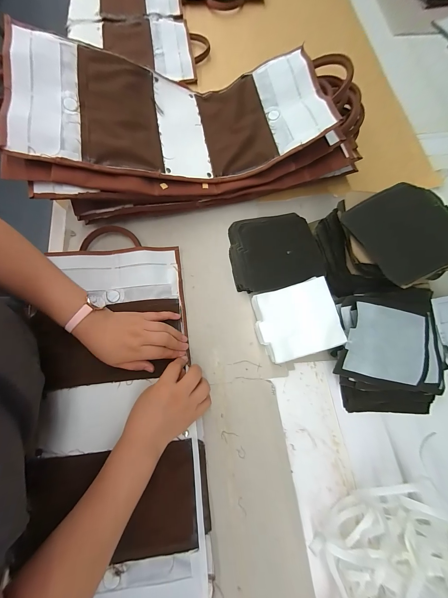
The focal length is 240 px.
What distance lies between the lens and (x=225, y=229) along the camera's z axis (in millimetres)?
464

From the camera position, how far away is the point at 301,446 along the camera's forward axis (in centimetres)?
36.5

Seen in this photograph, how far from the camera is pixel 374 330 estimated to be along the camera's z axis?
37.1cm

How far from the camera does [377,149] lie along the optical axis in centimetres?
59.8

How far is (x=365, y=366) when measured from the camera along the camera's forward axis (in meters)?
0.37

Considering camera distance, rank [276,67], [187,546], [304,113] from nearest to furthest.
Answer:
[187,546] < [304,113] < [276,67]

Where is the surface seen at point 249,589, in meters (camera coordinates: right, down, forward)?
(0.030, 0.359, 0.302)

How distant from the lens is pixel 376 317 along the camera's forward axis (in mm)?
374

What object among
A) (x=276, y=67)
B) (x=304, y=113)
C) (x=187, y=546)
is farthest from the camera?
(x=276, y=67)

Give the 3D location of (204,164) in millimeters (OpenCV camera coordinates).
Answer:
(-38, -241, 434)

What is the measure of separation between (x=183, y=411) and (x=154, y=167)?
37.6 cm

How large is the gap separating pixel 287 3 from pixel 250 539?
1.31 metres

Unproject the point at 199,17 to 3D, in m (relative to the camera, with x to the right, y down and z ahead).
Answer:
(-0.076, -0.814, 0.701)

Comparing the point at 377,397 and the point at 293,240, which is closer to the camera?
the point at 377,397

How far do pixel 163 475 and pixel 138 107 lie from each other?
58.1cm

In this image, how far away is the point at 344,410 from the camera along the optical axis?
15.29 inches

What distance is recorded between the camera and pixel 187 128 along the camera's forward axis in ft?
1.49

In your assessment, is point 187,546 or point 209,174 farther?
point 209,174

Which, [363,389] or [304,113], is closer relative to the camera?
[363,389]

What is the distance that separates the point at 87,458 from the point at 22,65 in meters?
0.58

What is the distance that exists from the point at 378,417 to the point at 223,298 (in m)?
0.30

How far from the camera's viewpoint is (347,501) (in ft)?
1.09

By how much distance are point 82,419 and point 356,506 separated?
386 millimetres
